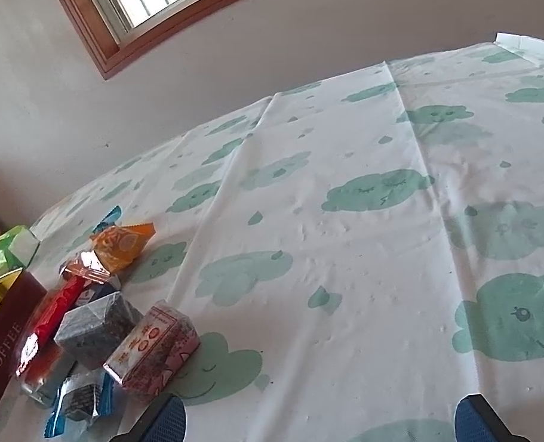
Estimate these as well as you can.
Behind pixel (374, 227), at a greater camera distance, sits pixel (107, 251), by 9 centimeters.
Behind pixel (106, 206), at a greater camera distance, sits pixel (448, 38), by 43 centimeters.
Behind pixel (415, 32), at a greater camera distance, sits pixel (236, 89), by 27 centimeters.
